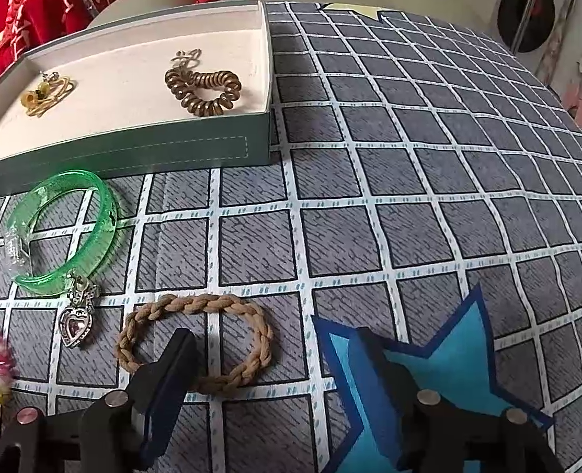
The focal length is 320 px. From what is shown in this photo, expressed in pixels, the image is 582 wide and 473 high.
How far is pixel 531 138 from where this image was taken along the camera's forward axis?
215 millimetres

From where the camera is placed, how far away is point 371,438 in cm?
10.3

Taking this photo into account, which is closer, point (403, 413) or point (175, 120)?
point (403, 413)

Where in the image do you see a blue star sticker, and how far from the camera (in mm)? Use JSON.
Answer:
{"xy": [455, 365], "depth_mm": 119}

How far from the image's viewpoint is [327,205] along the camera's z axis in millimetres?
160

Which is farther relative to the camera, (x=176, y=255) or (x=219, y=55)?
(x=219, y=55)

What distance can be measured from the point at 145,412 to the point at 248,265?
0.271ft

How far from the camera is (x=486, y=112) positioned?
22.5 cm

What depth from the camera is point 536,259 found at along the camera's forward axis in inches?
5.88

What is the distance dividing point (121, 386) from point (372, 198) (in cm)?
14.8

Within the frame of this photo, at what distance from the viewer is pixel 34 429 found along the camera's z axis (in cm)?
4.9

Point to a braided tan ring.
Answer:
[196,342]

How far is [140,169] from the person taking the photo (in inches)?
6.49

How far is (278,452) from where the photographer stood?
0.100 meters

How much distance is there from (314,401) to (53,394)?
0.115 meters

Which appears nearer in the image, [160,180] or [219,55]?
[160,180]

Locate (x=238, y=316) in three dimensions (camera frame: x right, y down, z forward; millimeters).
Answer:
(-21, 33, 128)

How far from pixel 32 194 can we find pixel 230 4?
0.821 ft

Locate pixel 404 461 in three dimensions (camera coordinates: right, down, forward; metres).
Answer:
(0.029, 0.053, 0.060)
